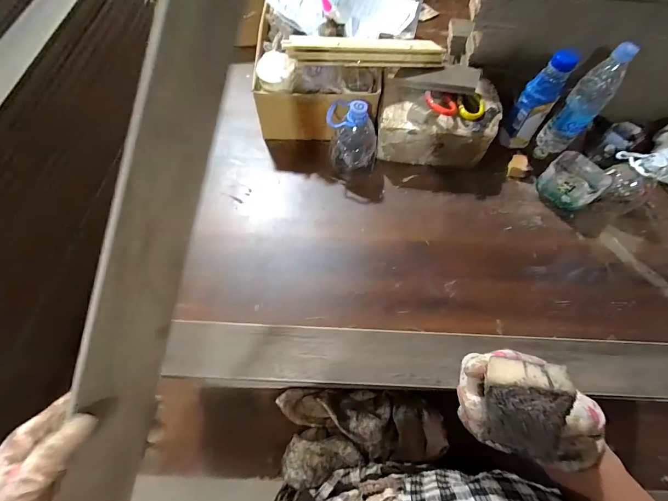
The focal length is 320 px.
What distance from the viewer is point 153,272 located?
27.6 cm

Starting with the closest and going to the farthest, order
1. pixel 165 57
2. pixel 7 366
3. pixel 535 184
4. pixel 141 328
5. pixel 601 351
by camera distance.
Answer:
pixel 165 57, pixel 141 328, pixel 601 351, pixel 7 366, pixel 535 184

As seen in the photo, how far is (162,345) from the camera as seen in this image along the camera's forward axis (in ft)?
0.967

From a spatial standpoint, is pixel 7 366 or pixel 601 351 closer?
pixel 601 351

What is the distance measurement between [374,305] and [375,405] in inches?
6.28

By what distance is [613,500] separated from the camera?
268 millimetres

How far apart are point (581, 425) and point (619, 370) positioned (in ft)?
0.669

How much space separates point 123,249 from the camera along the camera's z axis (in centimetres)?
25.4

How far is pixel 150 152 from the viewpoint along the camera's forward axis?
0.832ft

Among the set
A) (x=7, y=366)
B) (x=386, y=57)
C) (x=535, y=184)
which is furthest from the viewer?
(x=535, y=184)

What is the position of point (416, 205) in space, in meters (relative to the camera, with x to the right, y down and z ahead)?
(0.164, -0.090, 0.631)

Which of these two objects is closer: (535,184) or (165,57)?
(165,57)

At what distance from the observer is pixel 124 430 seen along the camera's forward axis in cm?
28.0

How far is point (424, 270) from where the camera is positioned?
0.568 meters

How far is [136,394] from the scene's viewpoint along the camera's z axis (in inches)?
11.13

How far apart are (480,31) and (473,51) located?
0.129 feet

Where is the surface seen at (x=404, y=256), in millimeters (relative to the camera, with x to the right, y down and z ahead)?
(128, 11, 576)

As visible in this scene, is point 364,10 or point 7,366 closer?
point 7,366

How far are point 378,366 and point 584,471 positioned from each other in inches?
7.92

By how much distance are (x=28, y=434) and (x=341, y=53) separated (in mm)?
634

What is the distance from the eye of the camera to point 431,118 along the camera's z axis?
602mm

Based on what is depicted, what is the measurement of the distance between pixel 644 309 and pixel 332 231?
572mm

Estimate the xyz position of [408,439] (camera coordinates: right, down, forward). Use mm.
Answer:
(96, 245, 409)
